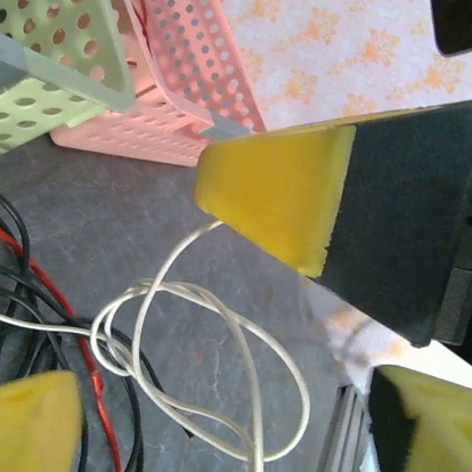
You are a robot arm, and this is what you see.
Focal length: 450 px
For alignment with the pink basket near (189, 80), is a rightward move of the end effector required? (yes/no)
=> No.
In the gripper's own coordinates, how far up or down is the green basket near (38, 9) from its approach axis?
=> 7.2 cm up.
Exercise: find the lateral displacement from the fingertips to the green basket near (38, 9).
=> 9.7 cm left.
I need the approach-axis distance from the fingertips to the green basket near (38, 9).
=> Roughly 17.9 cm.
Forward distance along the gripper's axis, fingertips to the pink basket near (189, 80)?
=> Roughly 38.9 cm.
